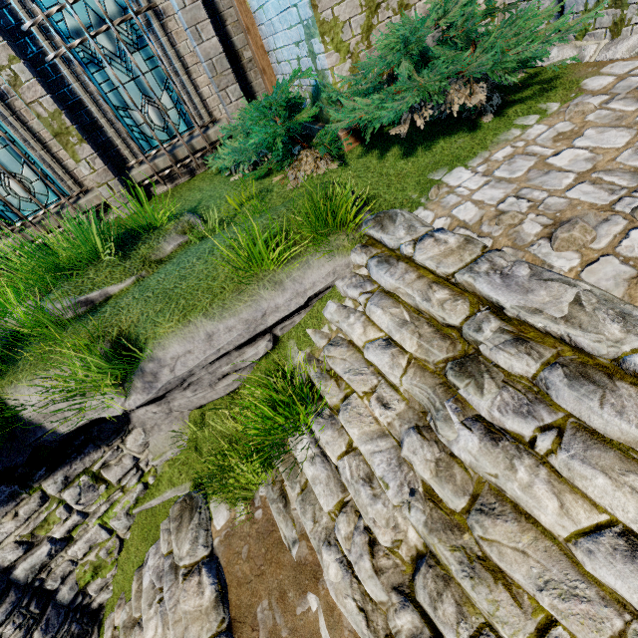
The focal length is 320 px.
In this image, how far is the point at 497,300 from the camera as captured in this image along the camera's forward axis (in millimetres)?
2533

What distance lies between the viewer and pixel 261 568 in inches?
137

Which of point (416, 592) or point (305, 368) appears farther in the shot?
point (305, 368)

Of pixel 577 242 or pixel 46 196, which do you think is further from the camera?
pixel 46 196

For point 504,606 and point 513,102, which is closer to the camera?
point 504,606

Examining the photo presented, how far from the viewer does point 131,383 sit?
365 centimetres

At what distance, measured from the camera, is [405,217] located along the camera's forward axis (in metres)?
3.75

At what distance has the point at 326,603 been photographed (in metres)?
3.02

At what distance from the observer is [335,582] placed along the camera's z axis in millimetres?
2980

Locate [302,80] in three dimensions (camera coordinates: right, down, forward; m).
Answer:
(-0.28, -4.05, 5.41)

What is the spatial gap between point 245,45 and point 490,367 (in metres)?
7.41

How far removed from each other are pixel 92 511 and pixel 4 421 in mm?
2027

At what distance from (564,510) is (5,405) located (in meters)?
5.70

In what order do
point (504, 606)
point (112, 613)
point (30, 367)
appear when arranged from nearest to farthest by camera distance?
point (504, 606)
point (30, 367)
point (112, 613)

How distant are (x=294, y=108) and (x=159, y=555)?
22.8ft

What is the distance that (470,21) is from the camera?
3.42 m

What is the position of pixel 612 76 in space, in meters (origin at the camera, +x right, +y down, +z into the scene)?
(3.24, -2.68, 3.52)

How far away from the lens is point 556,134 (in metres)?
3.39

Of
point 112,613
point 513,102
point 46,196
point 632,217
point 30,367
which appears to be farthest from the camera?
point 46,196

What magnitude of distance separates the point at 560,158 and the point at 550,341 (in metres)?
2.07

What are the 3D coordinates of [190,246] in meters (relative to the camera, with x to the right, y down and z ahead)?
(-1.96, -1.10, 4.88)

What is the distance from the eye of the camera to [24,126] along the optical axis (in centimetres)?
571

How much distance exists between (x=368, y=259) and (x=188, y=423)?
3.78m
